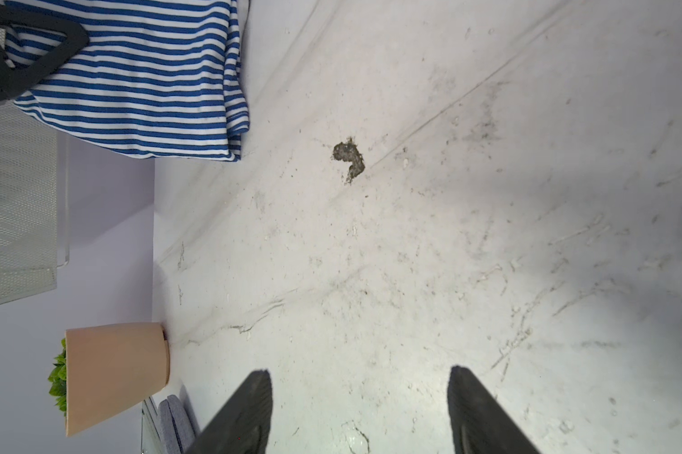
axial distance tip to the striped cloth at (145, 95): 9.6 inches.
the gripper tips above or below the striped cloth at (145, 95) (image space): Below.
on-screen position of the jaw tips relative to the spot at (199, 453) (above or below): Above.
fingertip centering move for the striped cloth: 7.7 inches left, then 1.9 inches up.
